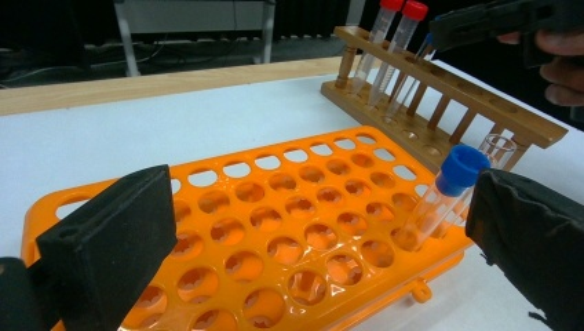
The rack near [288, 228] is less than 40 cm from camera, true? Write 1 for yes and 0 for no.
1
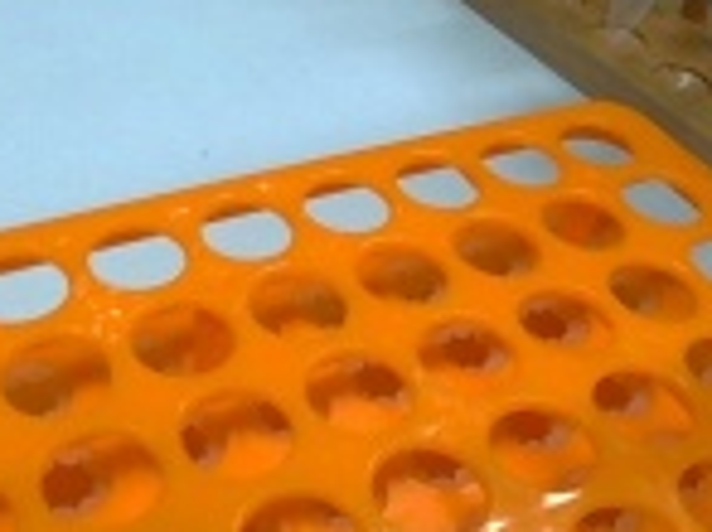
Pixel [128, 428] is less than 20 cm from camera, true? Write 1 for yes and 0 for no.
1
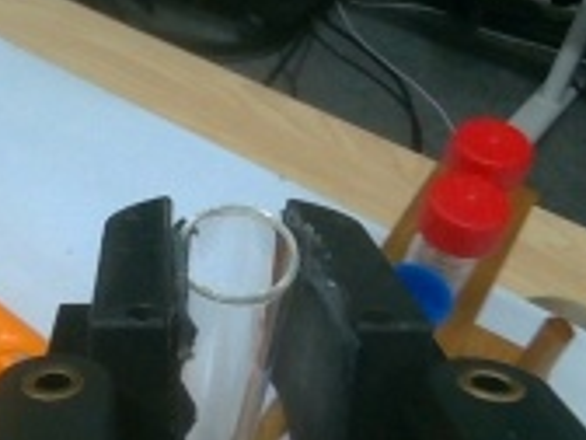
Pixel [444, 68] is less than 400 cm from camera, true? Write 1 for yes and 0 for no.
1
